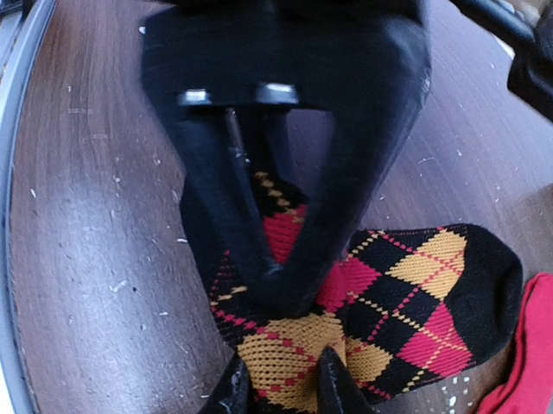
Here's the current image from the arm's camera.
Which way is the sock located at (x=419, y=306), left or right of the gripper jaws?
right
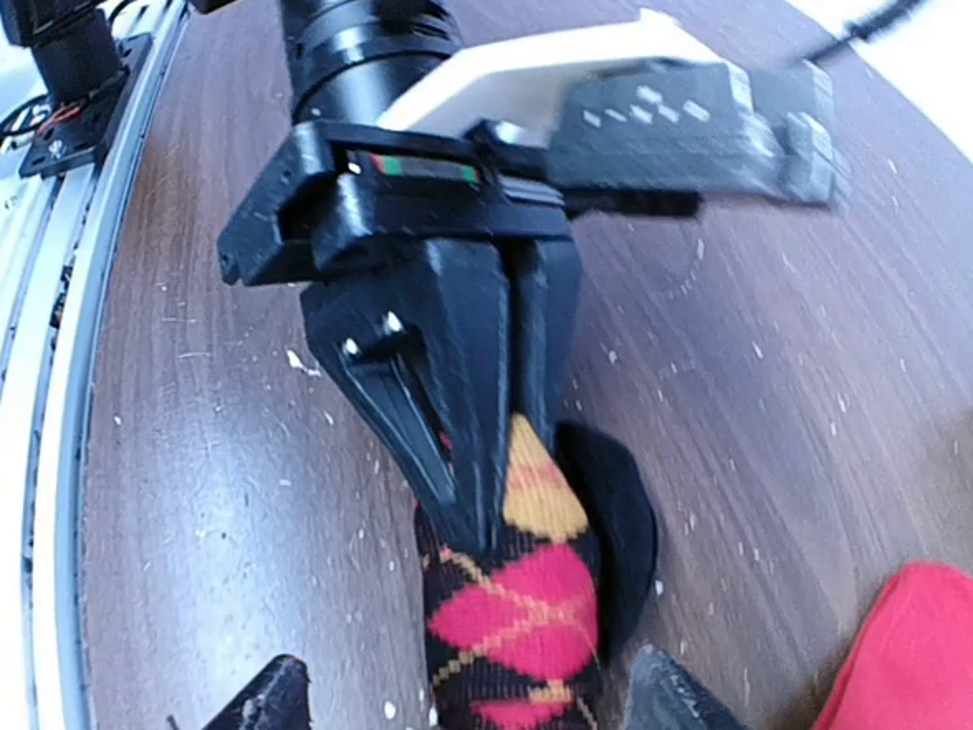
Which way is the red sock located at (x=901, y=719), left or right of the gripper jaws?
right
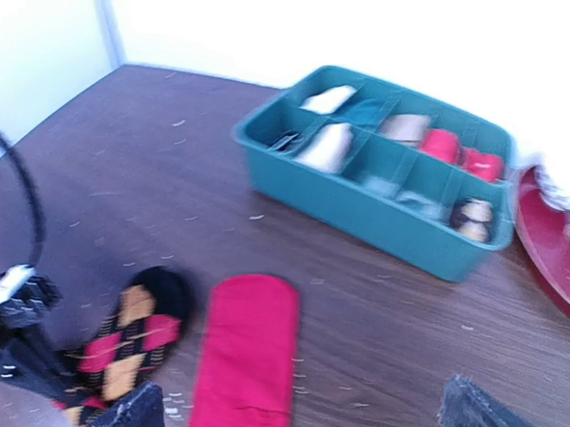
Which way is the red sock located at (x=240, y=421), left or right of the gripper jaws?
left
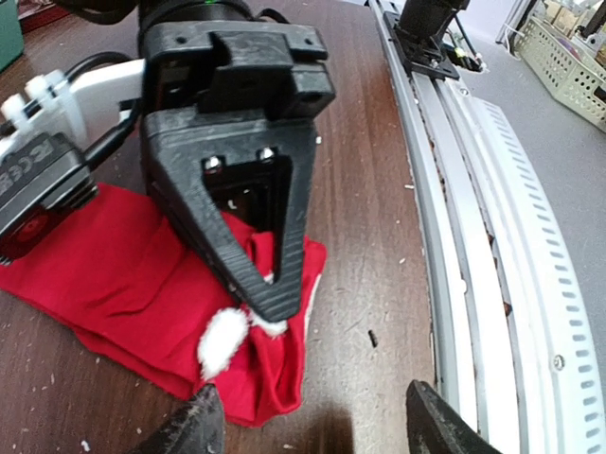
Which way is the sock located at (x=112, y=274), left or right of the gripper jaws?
left
